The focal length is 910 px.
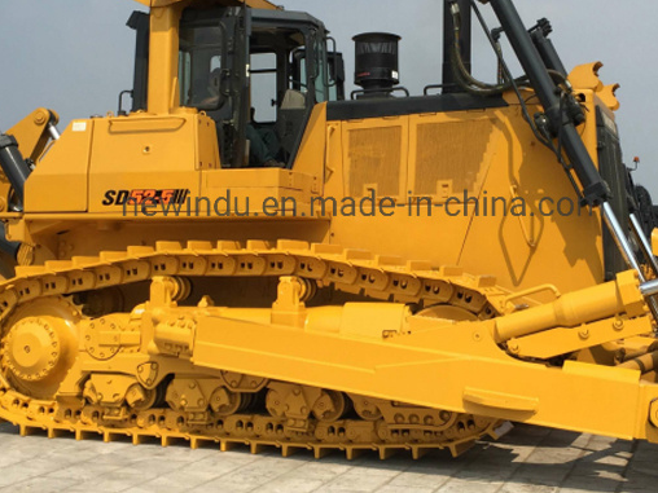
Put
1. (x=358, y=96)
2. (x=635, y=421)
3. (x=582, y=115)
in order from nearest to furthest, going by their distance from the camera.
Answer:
1. (x=635, y=421)
2. (x=582, y=115)
3. (x=358, y=96)

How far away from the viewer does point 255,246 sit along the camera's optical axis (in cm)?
770

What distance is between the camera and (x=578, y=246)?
25.0 feet

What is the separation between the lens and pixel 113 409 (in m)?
8.27

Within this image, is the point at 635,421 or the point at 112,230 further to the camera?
the point at 112,230

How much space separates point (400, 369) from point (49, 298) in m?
3.60

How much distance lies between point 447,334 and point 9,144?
5.57 meters

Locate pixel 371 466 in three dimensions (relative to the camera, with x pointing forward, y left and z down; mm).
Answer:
(7273, -336, 1743)

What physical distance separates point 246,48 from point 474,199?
2.53 m

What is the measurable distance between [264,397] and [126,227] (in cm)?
217

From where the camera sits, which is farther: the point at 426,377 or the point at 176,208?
the point at 176,208

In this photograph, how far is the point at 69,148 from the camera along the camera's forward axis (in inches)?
336

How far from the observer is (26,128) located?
1074cm

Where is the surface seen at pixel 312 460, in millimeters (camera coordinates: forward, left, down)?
(7522, 130, 1745)

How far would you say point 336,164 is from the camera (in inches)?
333

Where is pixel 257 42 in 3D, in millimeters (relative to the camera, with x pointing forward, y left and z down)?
(8631, 688, -1958)

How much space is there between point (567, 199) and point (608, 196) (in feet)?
1.75

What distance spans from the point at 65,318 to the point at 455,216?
12.1 ft

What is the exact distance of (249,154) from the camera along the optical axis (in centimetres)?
857

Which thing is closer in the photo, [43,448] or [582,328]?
[582,328]

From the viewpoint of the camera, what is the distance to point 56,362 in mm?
8323

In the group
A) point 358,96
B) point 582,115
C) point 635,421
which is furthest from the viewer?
point 358,96

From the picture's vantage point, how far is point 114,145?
27.4 feet
